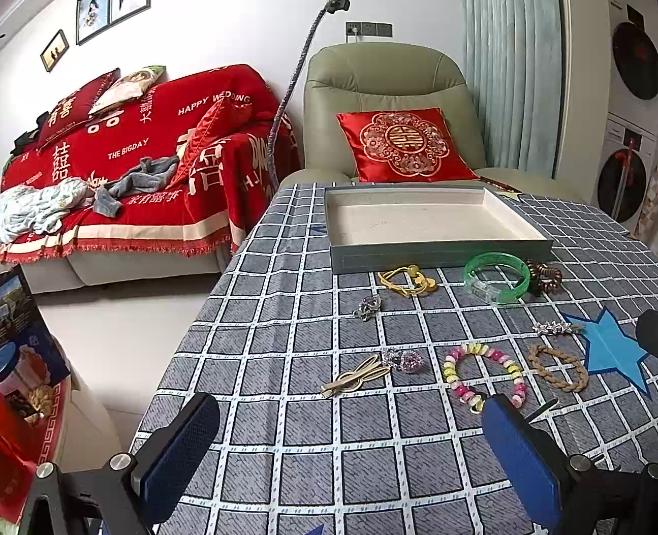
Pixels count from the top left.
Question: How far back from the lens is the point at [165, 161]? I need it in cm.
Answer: 118.5 cm

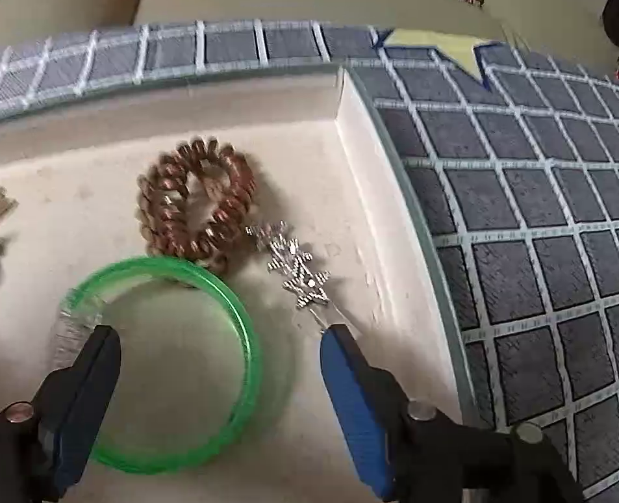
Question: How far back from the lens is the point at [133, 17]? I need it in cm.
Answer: 43.9 cm

